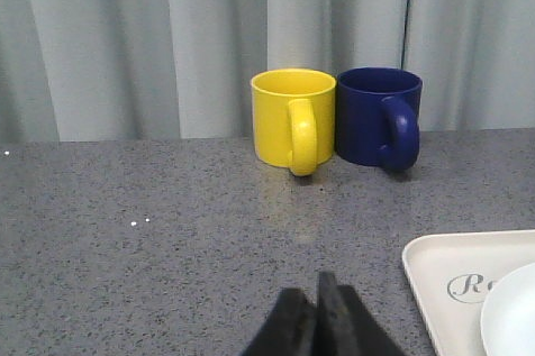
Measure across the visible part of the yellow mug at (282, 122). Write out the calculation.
Physical span ≈ 8.3 cm
Endpoints: (253, 122), (333, 122)
Span in the image = 333 - 253 = 80 px
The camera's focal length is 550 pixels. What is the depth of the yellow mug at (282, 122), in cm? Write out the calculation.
Depth = focal length * physical span / span in the image = 550 * 8.3 / 80 = 57.1 cm
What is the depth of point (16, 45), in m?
0.612
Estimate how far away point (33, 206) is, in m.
0.511
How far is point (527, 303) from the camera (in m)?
0.380
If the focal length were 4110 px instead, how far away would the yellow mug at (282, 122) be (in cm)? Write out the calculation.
Depth = focal length * physical span / span in the image = 4110 * 8.3 / 80 = 426.4 cm
